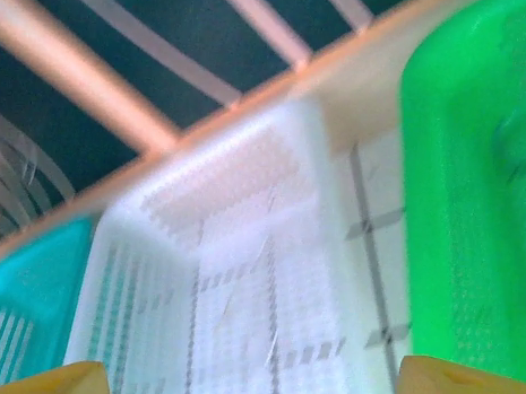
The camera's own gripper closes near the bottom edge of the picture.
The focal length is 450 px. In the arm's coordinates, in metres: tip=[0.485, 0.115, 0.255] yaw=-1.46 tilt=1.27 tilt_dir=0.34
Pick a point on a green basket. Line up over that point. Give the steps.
Green basket: pixel (503, 84)
Spot straight below the gripper: below the picture
Error right in the picture ≈ 0.102 m
Error up in the picture ≈ 0.253 m
Picture right, in the arm's axes = (cos(yaw), sin(yaw)) = (cos(-1.46), sin(-1.46)) = (0.111, -0.994)
Picture up, in the arm's axes = (-sin(yaw), cos(yaw)) = (0.994, 0.111)
Move = error right × picture right + error up × picture up = 0.102 × (0.111, -0.994) + 0.253 × (0.994, 0.111) = (0.263, -0.073) m
New position = tip + move = (0.485, 0.115) + (0.263, -0.073) = (0.748, 0.042) m
Distance to move = √(0.263² + (-0.073)²) = 0.273 m
Lined up before moving (within 0.02 m)? 0.273 ≥ 0.02, so no
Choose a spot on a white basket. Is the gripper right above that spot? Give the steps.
White basket: pixel (220, 323)
Spot straight below the gripper: below the picture
Error right in the picture ≈ -0.199 m
Error up in the picture ≈ 0.175 m
Picture right, in the arm's axes = (cos(yaw), sin(yaw)) = (cos(-1.46), sin(-1.46)) = (0.111, -0.994)
Picture up, in the arm's axes = (-sin(yaw), cos(yaw)) = (0.994, 0.111)
Move = error right × picture right + error up × picture up = -0.199 × (0.111, -0.994) + 0.175 × (0.994, 0.111) = (0.152, 0.217) m
New position = tip + move = (0.485, 0.115) + (0.152, 0.217) = (0.637, 0.332) m
Distance to move = √(0.152² + 0.217²) = 0.265 m
Lined up (within 0.02 m)? 0.265 ≥ 0.02, so no
